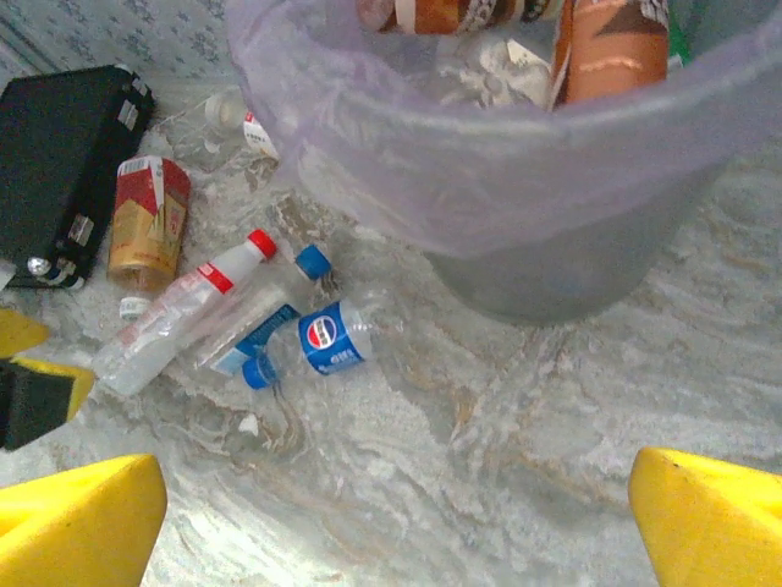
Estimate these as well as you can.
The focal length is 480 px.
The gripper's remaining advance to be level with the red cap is 0.397 metres.
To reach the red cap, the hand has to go left.
